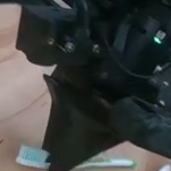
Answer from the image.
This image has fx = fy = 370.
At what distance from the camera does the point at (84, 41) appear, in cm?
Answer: I'd say 24.7 cm.
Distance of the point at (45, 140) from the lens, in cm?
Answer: Maybe 30.8 cm.
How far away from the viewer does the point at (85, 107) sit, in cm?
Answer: Around 27.4 cm.
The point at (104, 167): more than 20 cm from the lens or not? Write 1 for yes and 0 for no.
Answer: 1
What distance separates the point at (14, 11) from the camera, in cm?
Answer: Close to 59.2 cm.
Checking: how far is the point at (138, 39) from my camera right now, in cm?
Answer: Approximately 26.6 cm.
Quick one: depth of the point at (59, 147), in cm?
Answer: Maybe 29.9 cm.
